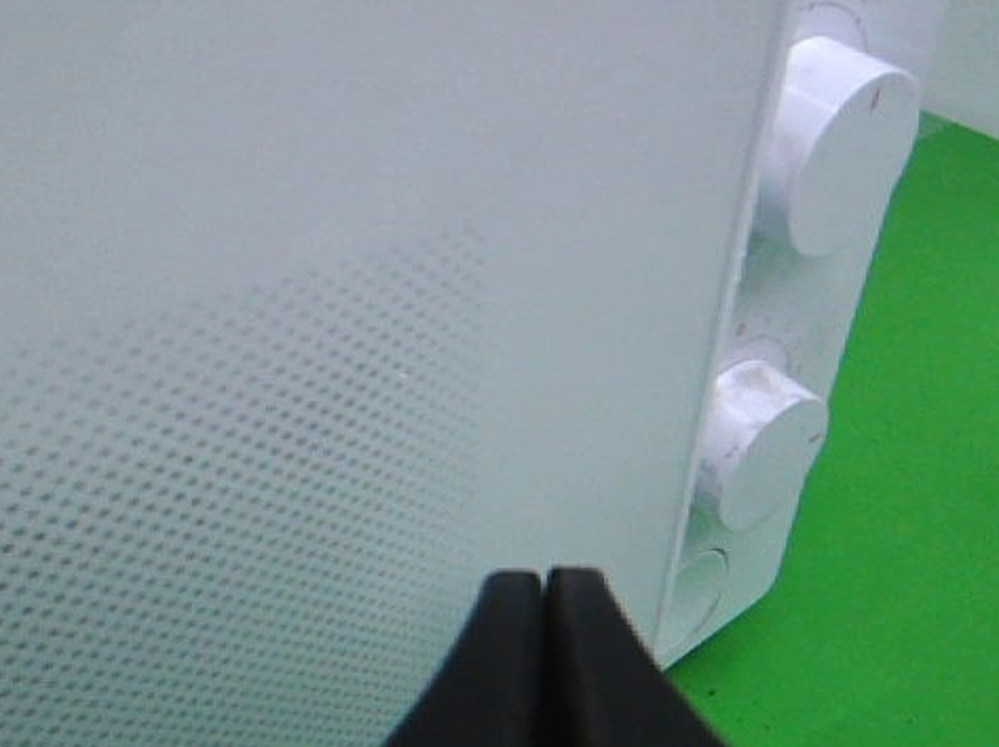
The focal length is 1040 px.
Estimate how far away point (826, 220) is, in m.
0.194
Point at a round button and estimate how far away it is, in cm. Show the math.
Position in the image: (765, 431)
Edges: (739, 529), (780, 372)
Size in pixels = √((780 − 739)² + (529 − 372)²) = 162 px
Actual size ≈ 3.9 cm
Depth = focal length × actual size / size in pixels = 1040 × 3.9 / 162 = 25.0 cm
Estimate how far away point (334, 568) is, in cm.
14.1
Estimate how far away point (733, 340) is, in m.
0.236
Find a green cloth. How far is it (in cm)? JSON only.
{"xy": [972, 676], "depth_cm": 34.3}
